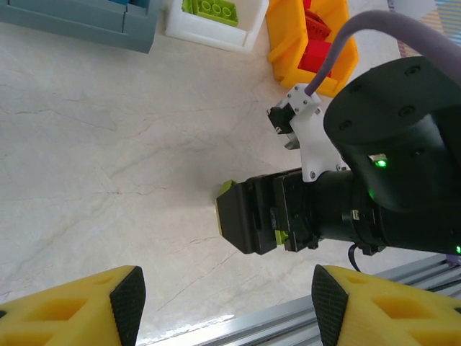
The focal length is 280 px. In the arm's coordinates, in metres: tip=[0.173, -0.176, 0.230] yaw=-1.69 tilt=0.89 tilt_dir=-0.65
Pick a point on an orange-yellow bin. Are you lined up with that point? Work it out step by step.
Orange-yellow bin: at (285, 18)
Where the gripper would land if it went straight down: (108, 264)
Offset right in the picture ≈ 0.203 m
Offset up in the picture ≈ 0.344 m
Picture right, in the arm's axes = (cos(yaw), sin(yaw)) = (cos(-1.69), sin(-1.69)) = (-0.119, -0.993)
Picture up, in the arm's axes = (-sin(yaw), cos(yaw)) = (0.993, -0.119)
Move = offset right · picture right + offset up · picture up = 0.203 · (-0.119, -0.993) + 0.344 · (0.993, -0.119) = (0.317, -0.243) m
New position = tip + move = (0.173, -0.176) + (0.317, -0.243) = (0.490, -0.419) m
Distance to move = √(0.317² + (-0.243)²) = 0.399 m
Lined up (within 0.02 m)? 0.399 ≥ 0.02, so no
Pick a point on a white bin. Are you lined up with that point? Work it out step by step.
White bin: at (184, 25)
Where the gripper would land if it went straight down: (108, 264)
Offset right in the picture ≈ 0.049 m
Offset up in the picture ≈ 0.266 m
Picture right, in the arm's axes = (cos(yaw), sin(yaw)) = (cos(-1.69), sin(-1.69)) = (-0.119, -0.993)
Picture up, in the arm's axes = (-sin(yaw), cos(yaw)) = (0.993, -0.119)
Move = offset right · picture right + offset up · picture up = 0.049 · (-0.119, -0.993) + 0.266 · (0.993, -0.119) = (0.258, -0.080) m
New position = tip + move = (0.173, -0.176) + (0.258, -0.080) = (0.431, -0.256) m
Distance to move = √(0.258² + (-0.080)²) = 0.270 m
Lined up (within 0.02 m)? 0.270 ≥ 0.02, so no
